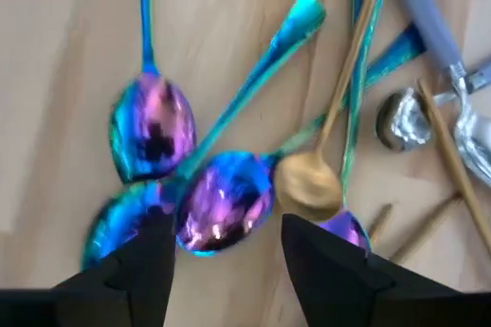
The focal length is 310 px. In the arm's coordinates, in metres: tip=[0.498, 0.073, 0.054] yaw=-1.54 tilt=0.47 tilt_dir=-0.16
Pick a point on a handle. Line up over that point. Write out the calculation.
Handle: at (447, 47)
Going straight down, the gripper lands at: (221, 221)
Gap right in the picture ≈ 0.139 m
Gap up in the picture ≈ 0.100 m
Picture right, in the arm's axes = (cos(yaw), sin(yaw)) = (cos(-1.54), sin(-1.54)) = (0.031, -1.000)
Picture up, in the arm's axes = (-sin(yaw), cos(yaw)) = (1.000, 0.031)
Move = gap right × picture right + gap up × picture up = 0.139 × (0.031, -1.000) + 0.100 × (1.000, 0.031) = (0.104, -0.136) m
Goal = tip + move = (0.498, 0.073) + (0.104, -0.136) = (0.602, -0.063) m
Distance to move = √(0.104² + (-0.136)²) = 0.171 m
Lined up before moving (within 0.02 m)? 0.171 ≥ 0.02, so no
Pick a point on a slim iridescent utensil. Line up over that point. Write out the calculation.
Slim iridescent utensil: at (153, 194)
Going straight down, the gripper lands at: (221, 221)
Gap right in the picture ≈ -0.032 m
Gap up in the picture ≈ 0.012 m
Picture right, in the arm's axes = (cos(yaw), sin(yaw)) = (cos(-1.54), sin(-1.54)) = (0.031, -1.000)
Picture up, in the arm's axes = (-sin(yaw), cos(yaw)) = (1.000, 0.031)
Move = gap right × picture right + gap up × picture up = -0.032 × (0.031, -1.000) + 0.012 × (1.000, 0.031) = (0.011, 0.032) m
Goal = tip + move = (0.498, 0.073) + (0.011, 0.032) = (0.509, 0.105) m
Distance to move = √(0.011² + 0.032²) = 0.034 m
Lined up before moving (within 0.02 m)? 0.034 ≥ 0.02, so no
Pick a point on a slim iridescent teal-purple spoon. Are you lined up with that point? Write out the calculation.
Slim iridescent teal-purple spoon: at (224, 208)
Going straight down, the gripper lands at: (221, 221)
Gap right in the picture ≈ 0.001 m
Gap up in the picture ≈ 0.006 m
Picture right, in the arm's axes = (cos(yaw), sin(yaw)) = (cos(-1.54), sin(-1.54)) = (0.031, -1.000)
Picture up, in the arm's axes = (-sin(yaw), cos(yaw)) = (1.000, 0.031)
Move = gap right × picture right + gap up × picture up = 0.001 × (0.031, -1.000) + 0.006 × (1.000, 0.031) = (0.006, -0.001) m
Goal = tip + move = (0.498, 0.073) + (0.006, -0.001) = (0.504, 0.072) m
Distance to move = √(0.006² + (-0.001)²) = 0.006 m
Lined up (within 0.02 m)? 0.006 < 0.02, so yes
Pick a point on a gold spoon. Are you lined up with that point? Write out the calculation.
Gold spoon: at (306, 180)
Going straight down, the gripper lands at: (221, 221)
Gap right in the picture ≈ 0.048 m
Gap up in the picture ≈ 0.021 m
Picture right, in the arm's axes = (cos(yaw), sin(yaw)) = (cos(-1.54), sin(-1.54)) = (0.031, -1.000)
Picture up, in the arm's axes = (-sin(yaw), cos(yaw)) = (1.000, 0.031)
Move = gap right × picture right + gap up × picture up = 0.048 × (0.031, -1.000) + 0.021 × (1.000, 0.031) = (0.022, -0.047) m
Goal = tip + move = (0.498, 0.073) + (0.022, -0.047) = (0.520, 0.026) m
Distance to move = √(0.022² + (-0.047)²) = 0.052 m
Lined up (within 0.02 m)? 0.052 ≥ 0.02, so no
